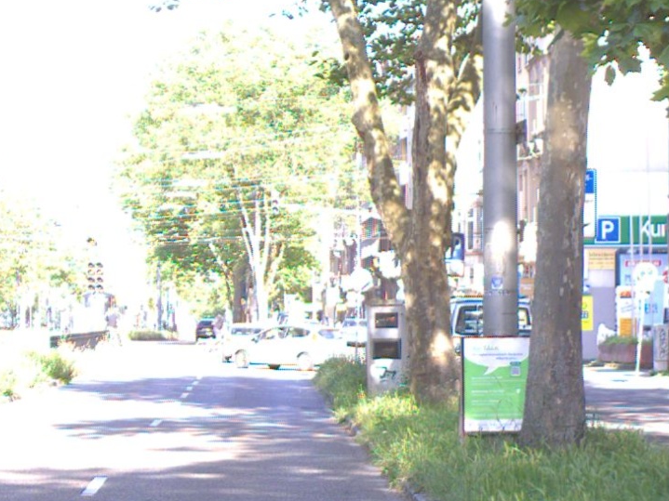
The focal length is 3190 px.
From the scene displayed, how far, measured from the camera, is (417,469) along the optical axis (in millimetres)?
30649

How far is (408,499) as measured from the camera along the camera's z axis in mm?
26611

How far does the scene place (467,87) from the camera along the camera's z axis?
139 feet

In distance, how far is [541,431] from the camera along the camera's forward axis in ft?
94.7

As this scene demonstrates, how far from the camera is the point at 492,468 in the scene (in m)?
26.1
